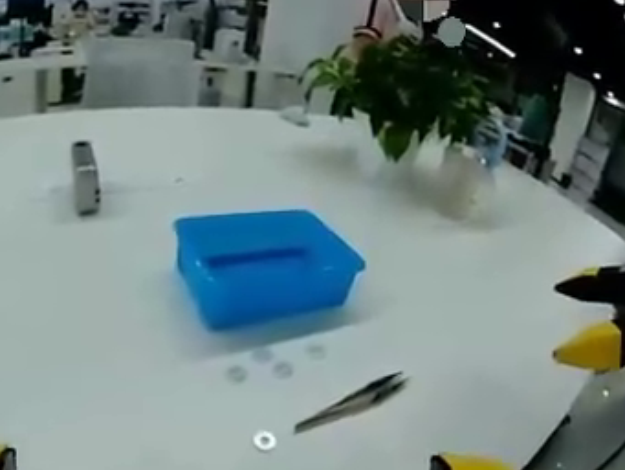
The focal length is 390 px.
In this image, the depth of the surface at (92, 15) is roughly 3722 mm.
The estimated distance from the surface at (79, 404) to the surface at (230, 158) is 580 mm.
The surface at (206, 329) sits 328 mm from the camera.
